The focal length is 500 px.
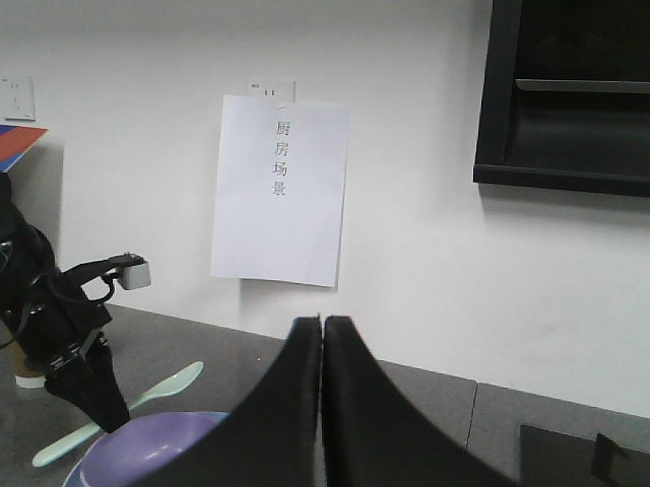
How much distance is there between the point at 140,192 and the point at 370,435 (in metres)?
0.95

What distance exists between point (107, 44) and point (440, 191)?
2.134ft

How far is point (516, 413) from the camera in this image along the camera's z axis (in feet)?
2.32

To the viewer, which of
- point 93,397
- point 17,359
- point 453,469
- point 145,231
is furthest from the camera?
point 145,231

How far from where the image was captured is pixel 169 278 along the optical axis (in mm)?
953

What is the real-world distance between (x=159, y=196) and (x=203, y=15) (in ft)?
1.07

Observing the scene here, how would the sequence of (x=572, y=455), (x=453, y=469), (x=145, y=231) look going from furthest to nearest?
(x=145, y=231) → (x=572, y=455) → (x=453, y=469)

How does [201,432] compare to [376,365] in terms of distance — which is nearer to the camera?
[376,365]

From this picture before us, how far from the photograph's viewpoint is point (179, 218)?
3.037 feet

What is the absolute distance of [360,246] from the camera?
0.83 meters

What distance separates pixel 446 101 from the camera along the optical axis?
2.425ft

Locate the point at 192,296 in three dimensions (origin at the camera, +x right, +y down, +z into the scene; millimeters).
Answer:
(-258, 134, 943)

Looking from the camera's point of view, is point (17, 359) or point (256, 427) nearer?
point (256, 427)

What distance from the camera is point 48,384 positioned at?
43.2 centimetres

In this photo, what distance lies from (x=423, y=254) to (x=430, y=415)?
23.9 centimetres

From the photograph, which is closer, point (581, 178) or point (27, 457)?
point (27, 457)

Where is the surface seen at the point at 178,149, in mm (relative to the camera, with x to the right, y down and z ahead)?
(-272, -137, 903)

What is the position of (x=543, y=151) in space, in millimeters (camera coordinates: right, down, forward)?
(281, -98, 669)

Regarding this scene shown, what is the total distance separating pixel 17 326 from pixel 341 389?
410mm

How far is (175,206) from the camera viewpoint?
3.035 feet

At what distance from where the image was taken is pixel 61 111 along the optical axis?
0.97m

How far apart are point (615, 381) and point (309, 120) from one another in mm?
596

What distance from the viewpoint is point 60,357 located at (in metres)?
0.42
